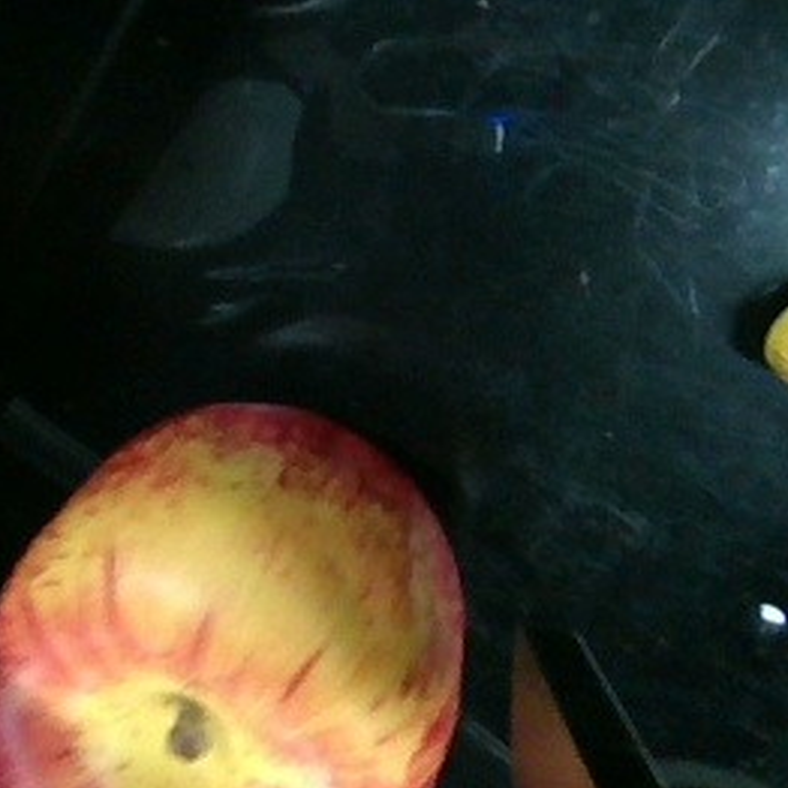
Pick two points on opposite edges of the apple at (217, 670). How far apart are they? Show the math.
Physical size ~ 6.2 cm
Opposite edges: (16, 570), (433, 778)
Apparent size = sqrt((433 - 16)**2 + (778 - 570)**2) = 466 px
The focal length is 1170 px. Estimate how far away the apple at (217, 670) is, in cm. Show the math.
Depth = focal length * physical size / apparent size = 1170 * 6.2 / 466 = 15.6 cm
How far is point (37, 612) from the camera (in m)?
0.156
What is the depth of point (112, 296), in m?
0.216
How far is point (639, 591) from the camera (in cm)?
20.1
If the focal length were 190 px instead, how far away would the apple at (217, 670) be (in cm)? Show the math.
Depth = focal length * physical size / apparent size = 190 * 6.2 / 466 = 2.5 cm
